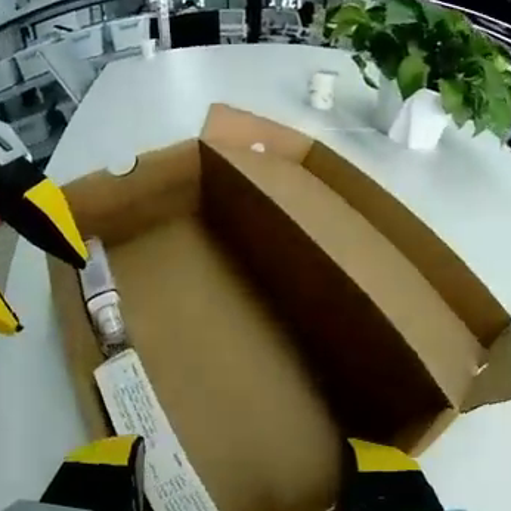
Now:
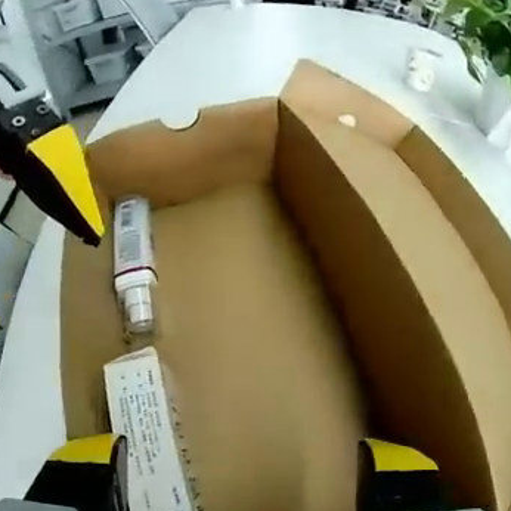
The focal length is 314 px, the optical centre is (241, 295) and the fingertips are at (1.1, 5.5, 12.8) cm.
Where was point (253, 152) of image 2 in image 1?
[184, 188]
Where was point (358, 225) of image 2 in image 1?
[282, 232]
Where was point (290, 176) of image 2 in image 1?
[217, 204]
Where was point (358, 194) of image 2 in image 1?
[279, 207]
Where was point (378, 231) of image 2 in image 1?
[301, 233]
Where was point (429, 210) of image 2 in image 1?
[340, 208]
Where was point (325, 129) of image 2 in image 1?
[241, 158]
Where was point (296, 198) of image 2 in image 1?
[225, 222]
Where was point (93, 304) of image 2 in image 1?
[79, 320]
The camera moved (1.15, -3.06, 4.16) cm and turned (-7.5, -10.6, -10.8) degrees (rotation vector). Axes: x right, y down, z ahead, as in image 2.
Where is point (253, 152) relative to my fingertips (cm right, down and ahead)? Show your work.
In image 1: (184, 188)
Lens distortion: too large to triangulate
Depth by eye ≈ 23.9 cm
Right of the camera ≈ 0.9 cm
Down from the camera ≈ -11.8 cm
From the fingertips = (right, down, depth) - fingertips = (0.9, -11.8, 23.9) - (1.1, 5.5, 12.8) = (-0.2, -17.3, 11.1) cm
Between the fingers? no
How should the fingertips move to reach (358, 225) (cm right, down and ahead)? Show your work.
In image 1: (282, 232)
Lens distortion: too large to triangulate
Depth by eye ≈ 16.0 cm
Right of the camera ≈ 6.4 cm
Down from the camera ≈ -3.8 cm
From the fingertips = (right, down, depth) - fingertips = (6.4, -3.8, 16.0) - (1.1, 5.5, 12.8) = (5.3, -9.3, 3.2) cm
Between the fingers? no
